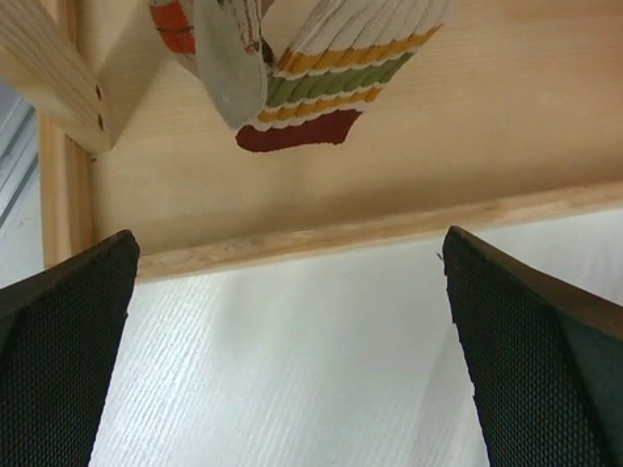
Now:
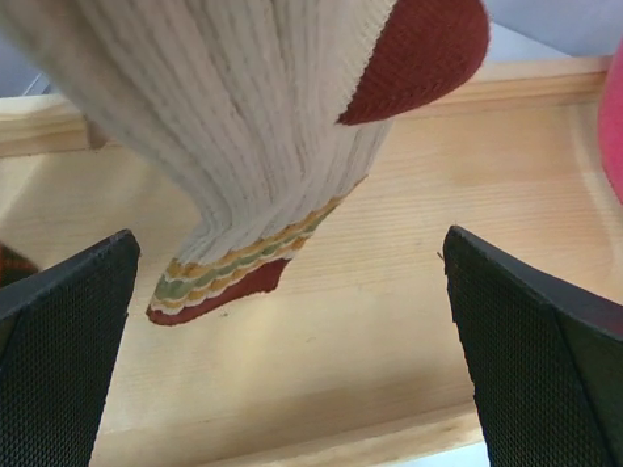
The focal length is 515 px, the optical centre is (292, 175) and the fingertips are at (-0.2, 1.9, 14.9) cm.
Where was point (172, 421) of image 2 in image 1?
[263, 206]
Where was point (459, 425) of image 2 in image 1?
[498, 207]
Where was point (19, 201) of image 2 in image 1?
[125, 32]
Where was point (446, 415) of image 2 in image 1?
[488, 200]
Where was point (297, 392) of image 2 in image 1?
[360, 189]
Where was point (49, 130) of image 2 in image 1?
out of view
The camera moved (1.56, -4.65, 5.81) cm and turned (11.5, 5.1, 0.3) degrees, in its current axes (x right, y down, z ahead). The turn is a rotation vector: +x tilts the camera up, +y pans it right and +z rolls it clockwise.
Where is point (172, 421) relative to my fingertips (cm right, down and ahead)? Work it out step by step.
Match in image 1: (263, 206)
Lens distortion: small
Corrected for the turn = (263, 206) rotated by (-11.5, -5.1, -0.3) degrees = (215, 314)
Parallax in y = 314 - 421 = -107 px
Pixels from centre = 314 - 175 = 139 px
Depth = (focal length * move down - pixels from centre * move ahead) / parallax = (515 * (-4.65) - 139 * 5.81) / (-107) = (-2394.75 - 807.59) / (-107) = -3202.34 / (-107) = 29.9 cm
Right of the camera: about -7.0 cm
Down from the camera: about 14.5 cm
From the fingertips = (right, down, depth) - fingertips = (-7.0, 14.5, 29.9) - (-0.2, 1.9, 14.9) = (-6.8, 12.6, 15.0) cm
Between the fingers? no
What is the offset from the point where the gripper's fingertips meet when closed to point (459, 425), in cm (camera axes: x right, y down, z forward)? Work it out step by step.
Match in image 1: (498, 207)
Lens distortion: small
Corrected for the turn = (498, 207) rotated by (-11.5, -5.1, -0.3) degrees = (453, 310)
Parallax in y = 310 - 425 = -115 px
Pixels from centre = 310 - 175 = 135 px
Depth = (focal length * move down - pixels from centre * move ahead) / parallax = (515 * (-4.65) - 135 * 5.81) / (-115) = (-2394.75 - 784.35) / (-115) = -3179.1 / (-115) = 27.6 cm
Right of the camera: about 9.1 cm
Down from the camera: about 13.6 cm
From the fingertips = (right, down, depth) - fingertips = (9.1, 13.6, 27.6) - (-0.2, 1.9, 14.9) = (9.3, 11.7, 12.7) cm
Between the fingers? no
